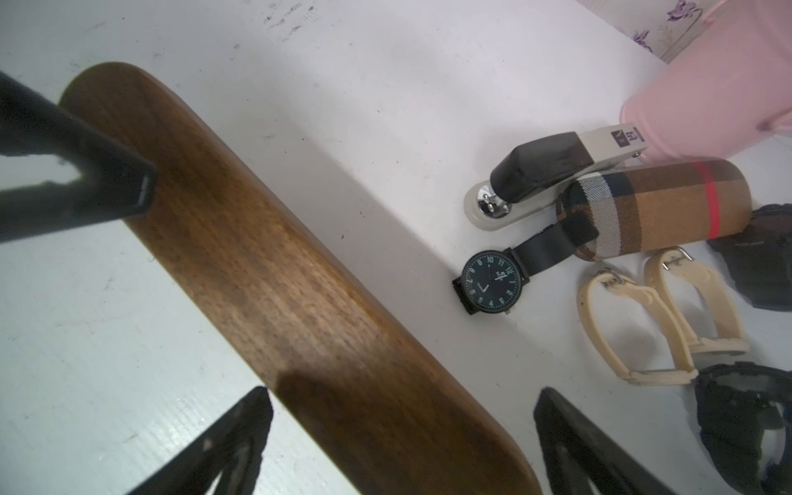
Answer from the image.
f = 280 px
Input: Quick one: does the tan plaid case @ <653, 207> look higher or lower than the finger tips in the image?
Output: Higher
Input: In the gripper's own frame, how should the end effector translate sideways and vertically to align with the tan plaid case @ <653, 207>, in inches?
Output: Right: 7.1 in, then up: 0.9 in
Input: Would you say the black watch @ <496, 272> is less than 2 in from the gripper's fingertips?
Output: No
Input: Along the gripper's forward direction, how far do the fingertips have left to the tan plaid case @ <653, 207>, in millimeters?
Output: 128 mm
